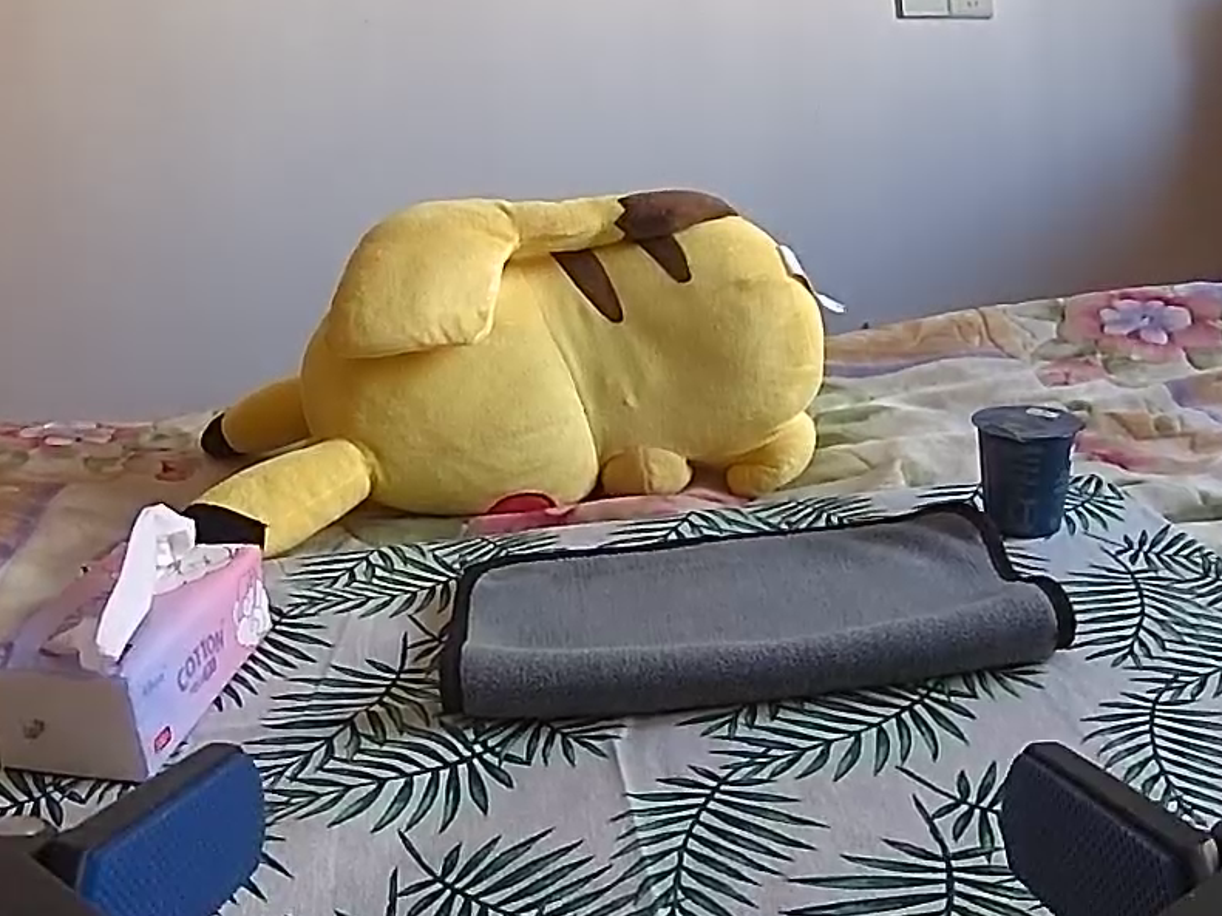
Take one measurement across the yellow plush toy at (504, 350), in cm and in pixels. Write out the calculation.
Actual span: about 21.1 cm
Endpoints: (487, 201), (522, 493)
Span in the image = sqrt((522 - 487)^2 + (493 - 201)^2) = 294 px
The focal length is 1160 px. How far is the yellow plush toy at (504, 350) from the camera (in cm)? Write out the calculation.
Depth = focal length * actual span / span in the image = 1160 * 21.1 / 294 = 83.3 cm
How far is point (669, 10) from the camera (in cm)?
168.3
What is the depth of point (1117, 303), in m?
1.141
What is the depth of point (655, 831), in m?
0.415
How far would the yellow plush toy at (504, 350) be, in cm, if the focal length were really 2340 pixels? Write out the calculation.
Depth = focal length * actual span / span in the image = 2340 * 21.1 / 294 = 167.9 cm
